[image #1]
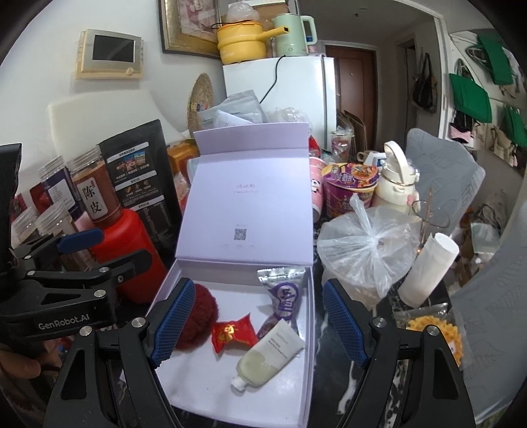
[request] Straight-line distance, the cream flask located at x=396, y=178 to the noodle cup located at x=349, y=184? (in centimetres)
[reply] I get 10 centimeters.
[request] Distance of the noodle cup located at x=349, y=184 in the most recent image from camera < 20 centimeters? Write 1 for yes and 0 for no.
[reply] 0
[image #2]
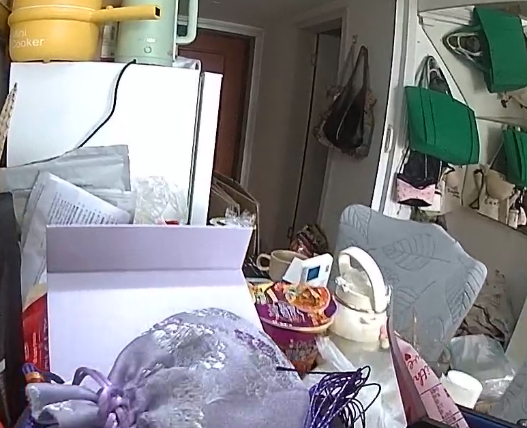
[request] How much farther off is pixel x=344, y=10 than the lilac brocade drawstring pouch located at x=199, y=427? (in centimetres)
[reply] 240 centimeters.
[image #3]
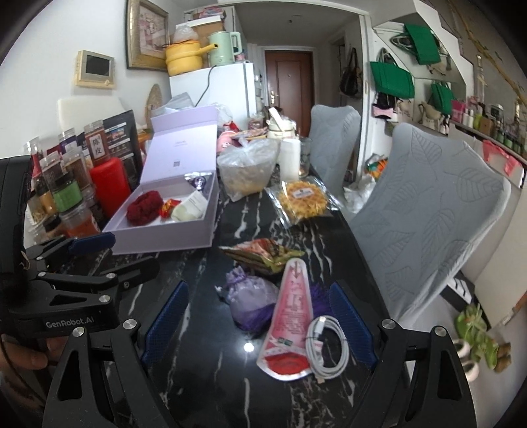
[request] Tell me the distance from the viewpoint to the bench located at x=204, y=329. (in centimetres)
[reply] It's 22 centimeters away.
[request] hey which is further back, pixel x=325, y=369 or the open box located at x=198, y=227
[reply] The open box located at x=198, y=227, by depth.
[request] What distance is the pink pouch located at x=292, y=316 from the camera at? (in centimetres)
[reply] The depth is 22 centimeters.
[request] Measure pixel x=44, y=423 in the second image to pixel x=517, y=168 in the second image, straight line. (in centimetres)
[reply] Close to 260 centimeters.
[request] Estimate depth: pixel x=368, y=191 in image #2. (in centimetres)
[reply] Maybe 211 centimeters.
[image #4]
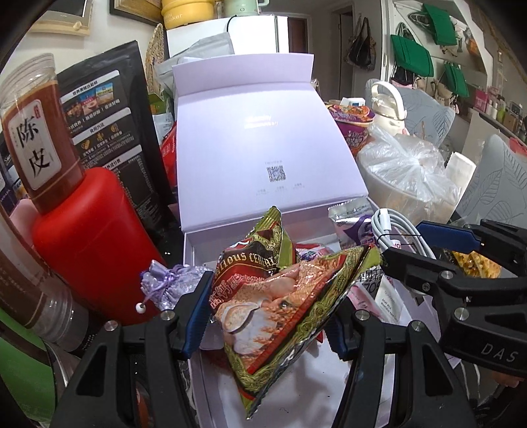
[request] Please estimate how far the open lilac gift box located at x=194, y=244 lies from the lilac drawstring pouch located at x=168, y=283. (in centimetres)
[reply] I get 9 centimeters.
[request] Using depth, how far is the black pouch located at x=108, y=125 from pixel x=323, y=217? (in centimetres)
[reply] The distance is about 27 centimeters.
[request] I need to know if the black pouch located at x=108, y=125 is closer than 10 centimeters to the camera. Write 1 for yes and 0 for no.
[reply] 0
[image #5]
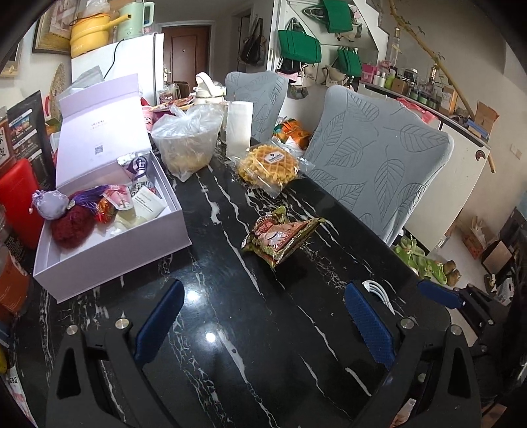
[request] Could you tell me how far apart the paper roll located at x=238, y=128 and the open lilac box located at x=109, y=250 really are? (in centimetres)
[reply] Best guess: 33 centimeters.
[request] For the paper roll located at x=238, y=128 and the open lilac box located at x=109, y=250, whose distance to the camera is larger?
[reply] The paper roll is further away.
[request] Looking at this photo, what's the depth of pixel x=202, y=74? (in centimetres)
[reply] 42 centimeters or so.
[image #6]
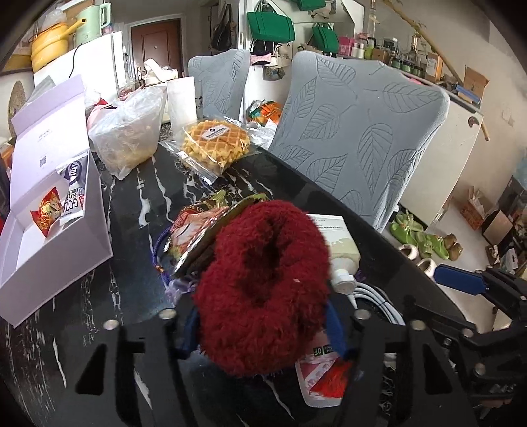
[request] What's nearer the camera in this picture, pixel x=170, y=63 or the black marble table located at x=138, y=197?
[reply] Should be the black marble table located at x=138, y=197.
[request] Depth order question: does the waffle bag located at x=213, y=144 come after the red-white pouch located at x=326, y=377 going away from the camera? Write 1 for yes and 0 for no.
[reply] 1
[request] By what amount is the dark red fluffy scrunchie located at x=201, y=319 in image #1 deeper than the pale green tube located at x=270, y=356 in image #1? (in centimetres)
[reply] by 3 centimeters
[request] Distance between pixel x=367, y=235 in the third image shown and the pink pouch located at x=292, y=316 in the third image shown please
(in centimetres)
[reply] Roughly 47 centimeters in a straight line.
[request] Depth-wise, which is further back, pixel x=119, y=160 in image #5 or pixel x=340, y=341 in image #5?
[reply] Pixel x=119, y=160 in image #5 is further.
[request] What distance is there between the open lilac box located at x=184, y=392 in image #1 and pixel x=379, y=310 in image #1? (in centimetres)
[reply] The distance is about 31 centimeters.
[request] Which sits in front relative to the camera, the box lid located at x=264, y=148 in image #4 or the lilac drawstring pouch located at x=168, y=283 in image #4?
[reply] The lilac drawstring pouch sits closer.
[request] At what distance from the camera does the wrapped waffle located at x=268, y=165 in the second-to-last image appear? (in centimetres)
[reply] Looks like 32 centimeters.
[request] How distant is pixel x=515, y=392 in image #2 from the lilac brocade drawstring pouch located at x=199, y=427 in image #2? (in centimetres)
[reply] The distance is about 77 centimeters.
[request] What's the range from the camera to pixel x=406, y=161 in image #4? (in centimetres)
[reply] About 21 centimeters.
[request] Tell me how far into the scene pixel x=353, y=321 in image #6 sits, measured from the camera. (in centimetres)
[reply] I'd estimate 7 centimeters.
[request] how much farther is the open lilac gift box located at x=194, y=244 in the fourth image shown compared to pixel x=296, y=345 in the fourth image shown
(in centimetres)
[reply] 15 centimeters more distance.
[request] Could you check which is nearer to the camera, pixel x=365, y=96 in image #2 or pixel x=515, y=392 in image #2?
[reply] Pixel x=515, y=392 in image #2, I think.
